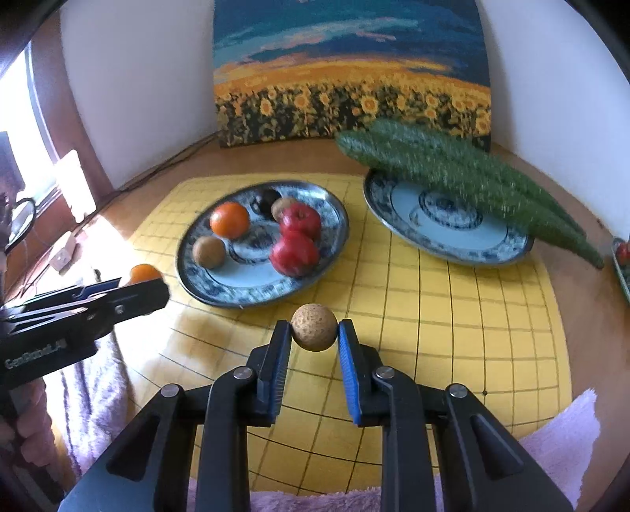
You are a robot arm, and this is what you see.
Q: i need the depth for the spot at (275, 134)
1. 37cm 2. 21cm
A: 1. 37cm
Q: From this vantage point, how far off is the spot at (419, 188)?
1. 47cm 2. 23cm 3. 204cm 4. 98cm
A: 2. 23cm
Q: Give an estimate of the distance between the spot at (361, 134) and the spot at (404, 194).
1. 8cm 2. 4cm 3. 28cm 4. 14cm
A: 1. 8cm
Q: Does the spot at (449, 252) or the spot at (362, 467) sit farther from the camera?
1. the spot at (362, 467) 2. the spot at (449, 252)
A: 2. the spot at (449, 252)
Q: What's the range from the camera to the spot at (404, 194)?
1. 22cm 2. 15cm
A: 1. 22cm
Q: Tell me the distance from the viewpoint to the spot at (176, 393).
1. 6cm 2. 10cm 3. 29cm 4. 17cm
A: 1. 6cm
